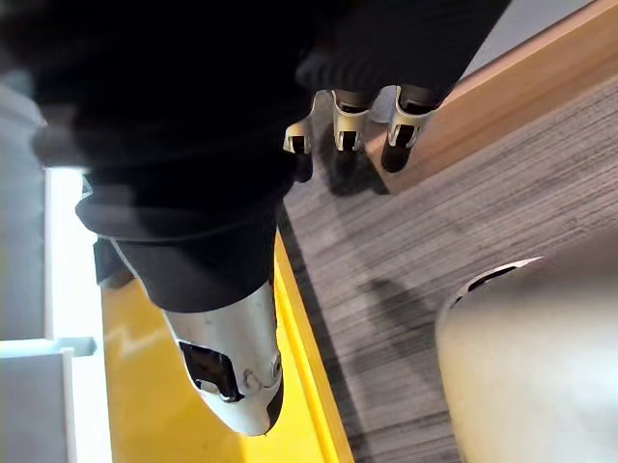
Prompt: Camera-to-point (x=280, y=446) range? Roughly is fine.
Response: about 44cm

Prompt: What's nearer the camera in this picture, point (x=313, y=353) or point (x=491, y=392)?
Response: point (x=491, y=392)

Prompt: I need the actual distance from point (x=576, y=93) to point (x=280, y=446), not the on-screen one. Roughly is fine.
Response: about 77cm

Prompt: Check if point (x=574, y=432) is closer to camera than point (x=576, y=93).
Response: yep

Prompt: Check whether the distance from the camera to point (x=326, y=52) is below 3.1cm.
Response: nope

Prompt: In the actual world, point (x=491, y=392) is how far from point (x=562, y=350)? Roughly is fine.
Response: about 3cm

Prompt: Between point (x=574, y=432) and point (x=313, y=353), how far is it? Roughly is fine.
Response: about 43cm

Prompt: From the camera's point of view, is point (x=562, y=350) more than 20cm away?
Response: nope

